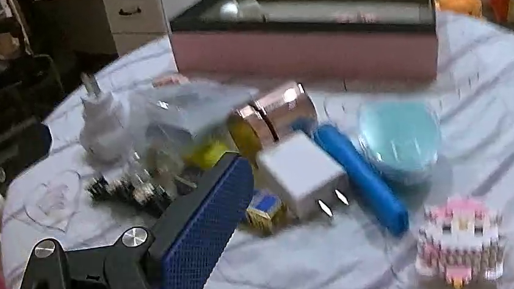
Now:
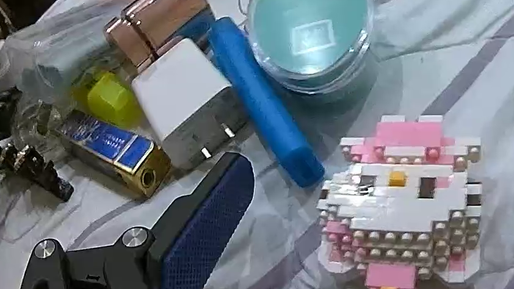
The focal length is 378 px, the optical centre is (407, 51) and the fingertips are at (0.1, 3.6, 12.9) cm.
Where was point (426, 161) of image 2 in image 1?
[476, 218]
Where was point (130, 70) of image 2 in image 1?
[241, 141]
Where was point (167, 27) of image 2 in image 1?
[284, 120]
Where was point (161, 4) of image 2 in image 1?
[286, 106]
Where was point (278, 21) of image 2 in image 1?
[379, 134]
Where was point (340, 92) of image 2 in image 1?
[420, 181]
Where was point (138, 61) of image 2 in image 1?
[263, 141]
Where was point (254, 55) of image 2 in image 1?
[362, 152]
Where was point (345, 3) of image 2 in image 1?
[424, 129]
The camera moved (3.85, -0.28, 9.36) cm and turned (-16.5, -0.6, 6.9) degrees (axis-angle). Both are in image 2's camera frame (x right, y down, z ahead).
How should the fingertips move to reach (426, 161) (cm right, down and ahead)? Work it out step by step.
Same point in image 1: (476, 218)
Lens distortion: too large to triangulate
Depth: about 10.3 cm
Right of the camera = (x - centre x) * depth / focal length = (426 - 407) * 10.3 / 378 = 0.5 cm
Down from the camera = (y - centre y) * depth / focal length = (161 - 51) * 10.3 / 378 = 3.0 cm
Offset = (right, down, depth) - fingertips = (0.5, 3.0, 10.3) - (0.1, 3.6, 12.9) = (0.4, -0.6, -2.6) cm
Would closing now pinch that exact spot? maybe
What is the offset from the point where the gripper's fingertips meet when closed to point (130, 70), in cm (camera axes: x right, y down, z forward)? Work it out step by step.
Same point in image 1: (241, 141)
Lens distortion: too large to triangulate
Depth: about 15.0 cm
Right of the camera: about -13.8 cm
Down from the camera: about 1.0 cm
Offset = (right, down, depth) - fingertips = (-13.8, 1.0, 15.0) - (0.1, 3.6, 12.9) = (-13.9, -2.6, 2.1) cm
Would closing now pinch that exact spot? no
